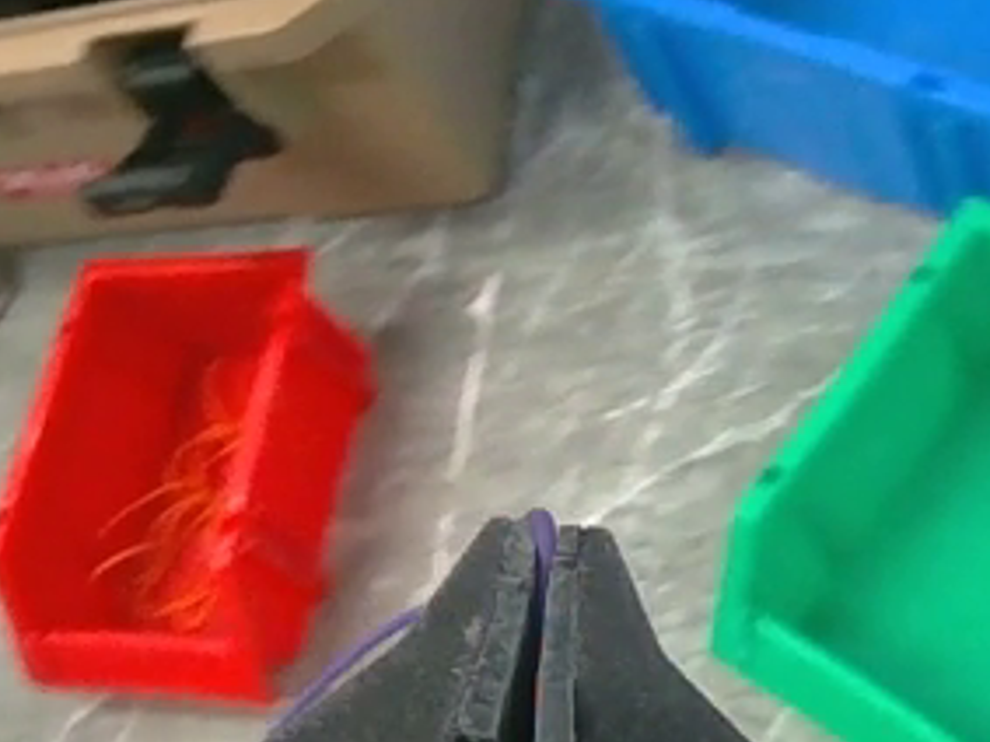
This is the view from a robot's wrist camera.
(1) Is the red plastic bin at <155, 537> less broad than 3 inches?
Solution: nope
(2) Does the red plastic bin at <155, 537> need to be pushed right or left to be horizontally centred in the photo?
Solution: right
